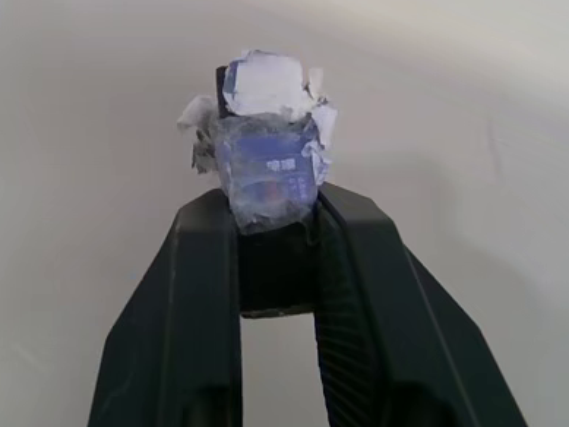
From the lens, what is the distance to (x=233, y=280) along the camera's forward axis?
68 millimetres

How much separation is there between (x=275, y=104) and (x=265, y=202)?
0.052ft

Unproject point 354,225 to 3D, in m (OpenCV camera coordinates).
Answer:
(0.009, 0.001, 0.076)

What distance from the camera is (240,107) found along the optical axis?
0.087m

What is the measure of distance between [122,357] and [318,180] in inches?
1.50

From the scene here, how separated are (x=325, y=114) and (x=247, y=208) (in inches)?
0.82

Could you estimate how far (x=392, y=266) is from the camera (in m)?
0.071

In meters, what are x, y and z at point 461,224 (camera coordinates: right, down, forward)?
(0.040, 0.002, 0.137)

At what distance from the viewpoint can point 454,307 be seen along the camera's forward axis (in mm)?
69

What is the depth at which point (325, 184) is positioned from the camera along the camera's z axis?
0.297ft

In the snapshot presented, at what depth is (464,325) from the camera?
68mm

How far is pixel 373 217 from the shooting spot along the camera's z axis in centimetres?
7.9

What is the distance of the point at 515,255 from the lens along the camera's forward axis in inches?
5.29

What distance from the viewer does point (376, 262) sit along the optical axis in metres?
0.071

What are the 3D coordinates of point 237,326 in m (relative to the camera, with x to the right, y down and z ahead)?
(-0.005, 0.012, 0.064)
